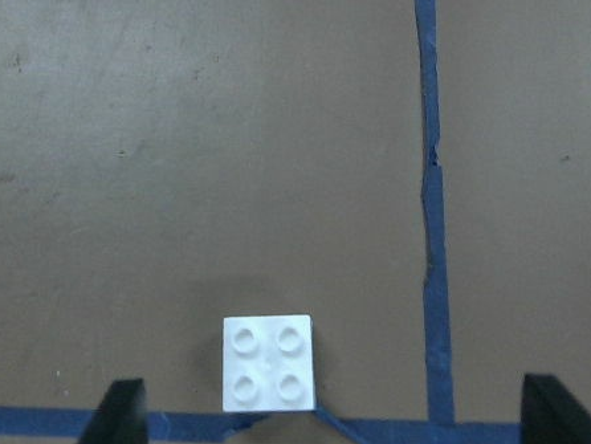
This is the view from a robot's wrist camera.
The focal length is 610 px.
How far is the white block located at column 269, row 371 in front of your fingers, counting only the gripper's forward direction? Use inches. 2.1 in.
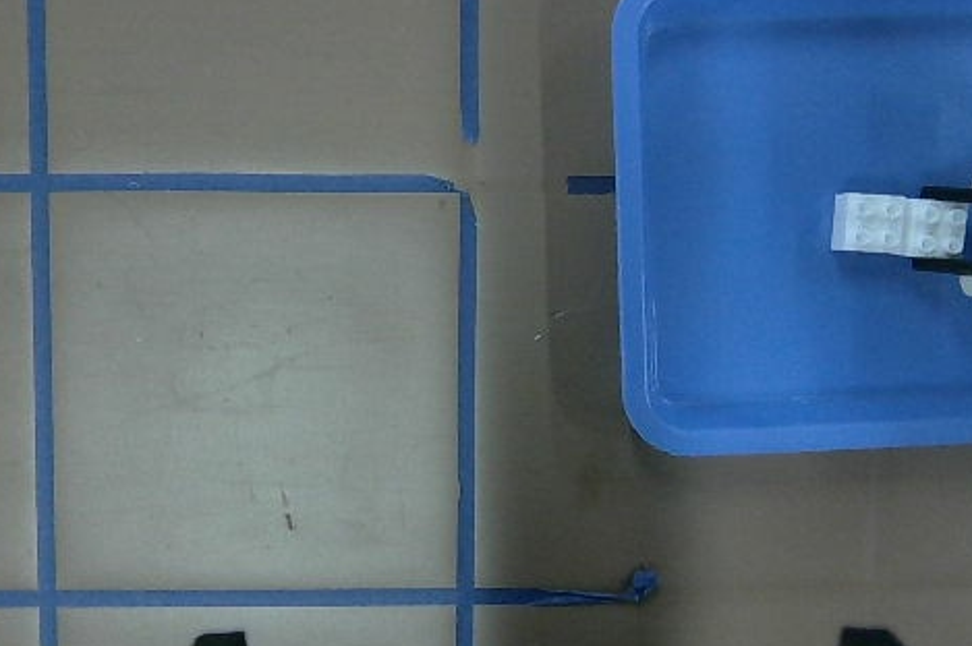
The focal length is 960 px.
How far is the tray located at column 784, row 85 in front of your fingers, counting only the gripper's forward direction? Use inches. 15.6 in.
